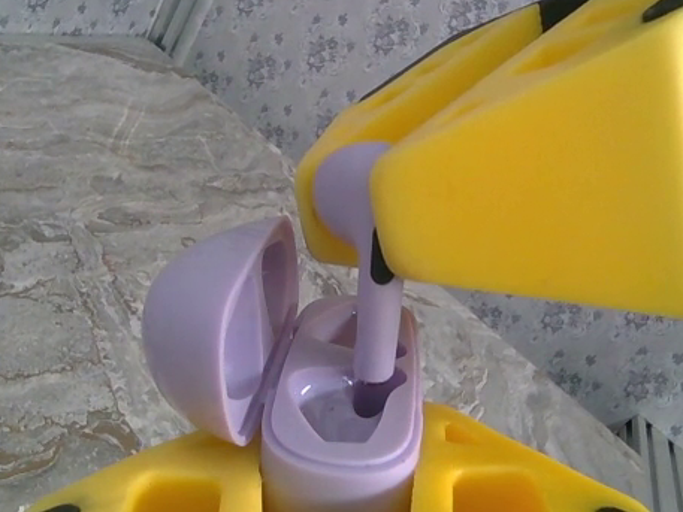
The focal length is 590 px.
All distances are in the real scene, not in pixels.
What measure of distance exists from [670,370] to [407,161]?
689mm

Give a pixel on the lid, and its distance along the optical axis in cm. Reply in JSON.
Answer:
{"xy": [217, 323], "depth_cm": 6.6}

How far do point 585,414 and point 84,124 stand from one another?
21.67 inches

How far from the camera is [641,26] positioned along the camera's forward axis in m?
0.062

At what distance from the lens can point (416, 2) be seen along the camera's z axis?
63.0cm

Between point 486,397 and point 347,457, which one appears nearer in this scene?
point 347,457

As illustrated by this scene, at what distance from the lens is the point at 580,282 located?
0.219 feet

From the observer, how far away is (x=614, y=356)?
66.4 centimetres

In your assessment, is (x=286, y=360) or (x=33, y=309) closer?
(x=286, y=360)

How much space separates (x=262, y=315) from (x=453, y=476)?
0.033m

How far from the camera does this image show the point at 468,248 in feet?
0.225

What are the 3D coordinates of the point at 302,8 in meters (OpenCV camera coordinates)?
(-0.046, -0.295, 0.682)

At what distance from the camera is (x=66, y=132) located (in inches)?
18.40

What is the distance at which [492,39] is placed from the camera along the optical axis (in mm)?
106

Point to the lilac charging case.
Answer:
[341,441]

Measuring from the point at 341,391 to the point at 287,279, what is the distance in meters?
0.024

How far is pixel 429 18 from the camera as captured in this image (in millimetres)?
630

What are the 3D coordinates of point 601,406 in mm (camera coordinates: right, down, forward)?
(299, 173, 688)

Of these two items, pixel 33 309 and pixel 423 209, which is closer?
pixel 423 209
